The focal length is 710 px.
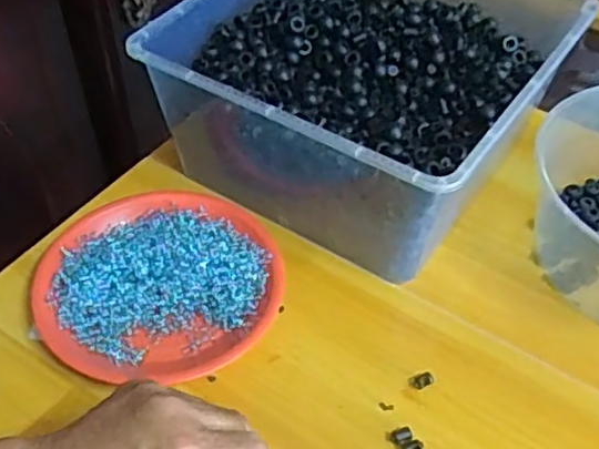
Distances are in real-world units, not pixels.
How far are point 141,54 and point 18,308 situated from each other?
0.231m

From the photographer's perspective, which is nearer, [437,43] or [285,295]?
[285,295]

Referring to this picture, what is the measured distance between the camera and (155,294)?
56.8cm

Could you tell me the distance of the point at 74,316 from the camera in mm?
555

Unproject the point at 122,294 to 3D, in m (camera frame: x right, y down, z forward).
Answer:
(-0.142, 0.056, 0.566)

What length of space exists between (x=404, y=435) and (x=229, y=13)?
42.7 centimetres

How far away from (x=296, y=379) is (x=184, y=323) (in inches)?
3.99

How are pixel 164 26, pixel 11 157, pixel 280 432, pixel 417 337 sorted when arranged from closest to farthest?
pixel 280 432, pixel 417 337, pixel 164 26, pixel 11 157

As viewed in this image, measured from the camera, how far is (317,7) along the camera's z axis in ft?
2.282

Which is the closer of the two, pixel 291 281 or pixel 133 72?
pixel 291 281

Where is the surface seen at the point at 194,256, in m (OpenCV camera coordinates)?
(-0.086, 0.027, 0.577)

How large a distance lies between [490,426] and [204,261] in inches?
9.99

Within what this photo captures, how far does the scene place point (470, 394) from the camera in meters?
0.531

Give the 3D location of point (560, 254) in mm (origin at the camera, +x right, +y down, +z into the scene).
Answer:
(225, 27, 623)

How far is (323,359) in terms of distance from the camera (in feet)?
1.812

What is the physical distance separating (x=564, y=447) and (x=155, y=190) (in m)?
0.402

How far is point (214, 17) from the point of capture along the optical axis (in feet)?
2.239

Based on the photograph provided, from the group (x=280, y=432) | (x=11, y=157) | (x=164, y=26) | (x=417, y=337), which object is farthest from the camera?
(x=11, y=157)

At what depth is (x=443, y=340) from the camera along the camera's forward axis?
568 mm

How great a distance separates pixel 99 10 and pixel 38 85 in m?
0.103

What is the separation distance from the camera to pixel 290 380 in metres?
0.539

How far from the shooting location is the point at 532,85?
565mm

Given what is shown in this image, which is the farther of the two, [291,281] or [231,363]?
[291,281]
